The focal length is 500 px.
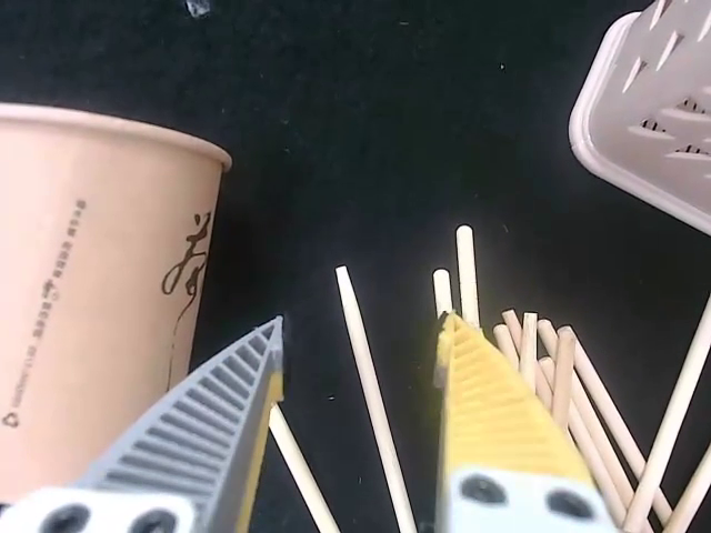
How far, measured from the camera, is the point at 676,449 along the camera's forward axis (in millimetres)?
192

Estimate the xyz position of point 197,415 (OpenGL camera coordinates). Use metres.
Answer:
(-0.027, -0.029, -0.094)

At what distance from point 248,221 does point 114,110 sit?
64mm

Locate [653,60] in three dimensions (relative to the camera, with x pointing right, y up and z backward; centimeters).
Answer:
(10.0, 6.4, -16.2)

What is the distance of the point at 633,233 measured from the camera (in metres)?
0.199

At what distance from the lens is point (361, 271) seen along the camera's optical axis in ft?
0.619

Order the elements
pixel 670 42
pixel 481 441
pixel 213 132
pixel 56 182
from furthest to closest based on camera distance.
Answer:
1. pixel 213 132
2. pixel 670 42
3. pixel 56 182
4. pixel 481 441

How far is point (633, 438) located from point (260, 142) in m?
0.179

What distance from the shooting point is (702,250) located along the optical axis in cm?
20.1

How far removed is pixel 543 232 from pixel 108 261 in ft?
0.505

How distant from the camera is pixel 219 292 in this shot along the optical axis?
18.3 cm

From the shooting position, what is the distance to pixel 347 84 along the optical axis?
0.196m

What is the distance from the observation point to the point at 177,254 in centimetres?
13.8

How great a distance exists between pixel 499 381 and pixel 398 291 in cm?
8.6

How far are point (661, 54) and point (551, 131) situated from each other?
49 mm

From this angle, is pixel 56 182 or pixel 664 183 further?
pixel 664 183

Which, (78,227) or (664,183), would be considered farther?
(664,183)

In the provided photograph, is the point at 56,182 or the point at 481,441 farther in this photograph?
the point at 56,182

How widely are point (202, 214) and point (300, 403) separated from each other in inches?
3.08

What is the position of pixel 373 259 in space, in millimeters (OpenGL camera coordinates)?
(12, 0, -189)

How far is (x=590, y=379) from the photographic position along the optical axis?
191 mm

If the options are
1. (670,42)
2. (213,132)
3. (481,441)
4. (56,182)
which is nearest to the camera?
(481,441)

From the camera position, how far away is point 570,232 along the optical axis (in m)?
0.197
